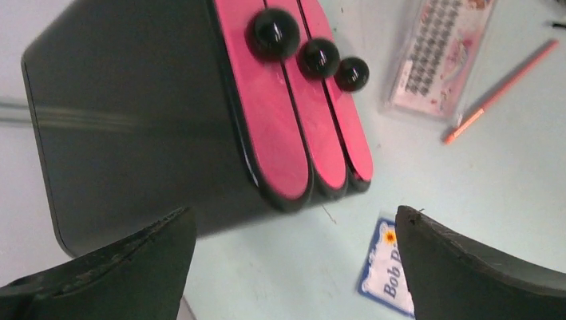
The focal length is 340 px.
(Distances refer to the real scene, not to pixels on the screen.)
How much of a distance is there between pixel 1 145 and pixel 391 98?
20.57 inches

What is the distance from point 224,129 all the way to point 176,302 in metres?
0.083

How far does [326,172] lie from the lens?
225 mm

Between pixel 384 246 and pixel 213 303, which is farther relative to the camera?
pixel 213 303

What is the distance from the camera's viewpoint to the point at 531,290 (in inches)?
2.35

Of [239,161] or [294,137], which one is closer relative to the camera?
[239,161]

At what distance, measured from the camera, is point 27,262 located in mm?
417

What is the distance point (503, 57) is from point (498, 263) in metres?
0.244

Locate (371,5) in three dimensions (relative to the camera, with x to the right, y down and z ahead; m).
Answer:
(0.082, -0.143, 0.319)

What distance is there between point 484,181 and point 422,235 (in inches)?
7.72

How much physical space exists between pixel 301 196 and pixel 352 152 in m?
0.096

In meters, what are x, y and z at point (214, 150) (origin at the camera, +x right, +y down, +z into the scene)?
(-0.035, -0.005, 0.177)

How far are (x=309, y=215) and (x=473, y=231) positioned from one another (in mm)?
154

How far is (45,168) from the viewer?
26.6cm

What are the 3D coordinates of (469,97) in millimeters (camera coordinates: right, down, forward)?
(153, -51, 276)

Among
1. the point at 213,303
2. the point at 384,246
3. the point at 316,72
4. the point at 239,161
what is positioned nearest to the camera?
the point at 239,161

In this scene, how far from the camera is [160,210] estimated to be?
0.203 metres

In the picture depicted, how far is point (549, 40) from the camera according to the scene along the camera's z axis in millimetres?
247

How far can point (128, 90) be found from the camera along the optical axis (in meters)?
0.214

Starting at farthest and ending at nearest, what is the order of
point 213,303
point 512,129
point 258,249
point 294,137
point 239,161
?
point 213,303
point 258,249
point 512,129
point 294,137
point 239,161

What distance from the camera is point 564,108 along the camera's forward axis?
243 mm

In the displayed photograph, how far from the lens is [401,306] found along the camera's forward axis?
30.5 centimetres

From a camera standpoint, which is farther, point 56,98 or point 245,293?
point 245,293
